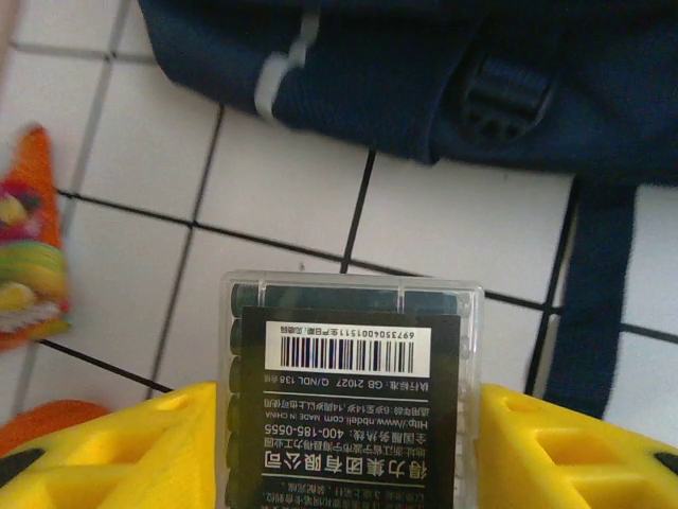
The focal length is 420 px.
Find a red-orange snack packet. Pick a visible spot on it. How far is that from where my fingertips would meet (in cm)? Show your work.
Where the fingertips would meet: pixel (343, 409), depth ≈ 9.4 cm
Red-orange snack packet: pixel (34, 276), depth ≈ 25.5 cm
Forward = object depth - fingertip depth = 25.5 - 9.4 = 16.1 cm
Right of the fingertips ≈ -18.7 cm
Down from the fingertips ≈ -2.2 cm
Distance = √(forward² + right² + down²) = √(16.1² + (-18.7)² + (-2.2)²) = 24.8 cm
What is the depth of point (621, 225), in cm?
18.6
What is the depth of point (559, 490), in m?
0.06
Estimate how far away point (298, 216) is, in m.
0.23
